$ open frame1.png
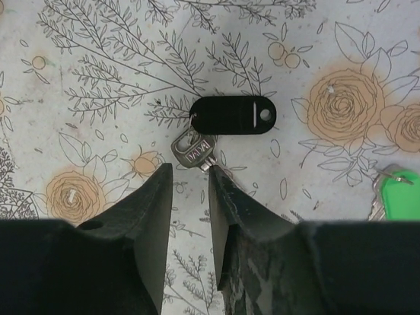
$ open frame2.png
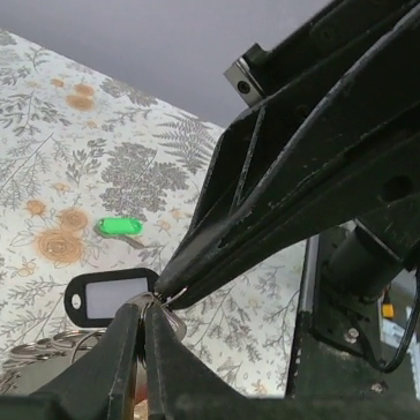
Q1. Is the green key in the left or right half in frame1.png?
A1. Right.

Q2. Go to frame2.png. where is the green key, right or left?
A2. Left.

